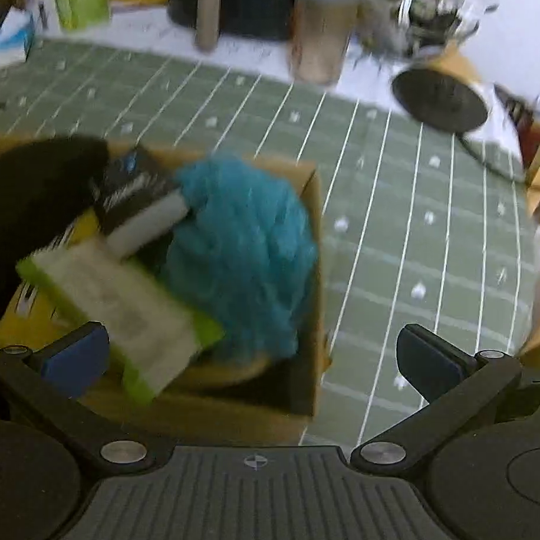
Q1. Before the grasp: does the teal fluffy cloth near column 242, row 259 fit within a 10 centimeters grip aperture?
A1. Yes.

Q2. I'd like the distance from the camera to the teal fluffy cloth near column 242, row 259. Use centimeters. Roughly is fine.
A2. 21 centimeters.

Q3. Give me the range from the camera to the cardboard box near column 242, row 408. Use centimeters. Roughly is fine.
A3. 19 centimeters.

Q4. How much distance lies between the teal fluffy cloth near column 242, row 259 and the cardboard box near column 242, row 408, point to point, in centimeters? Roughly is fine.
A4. 7 centimeters.

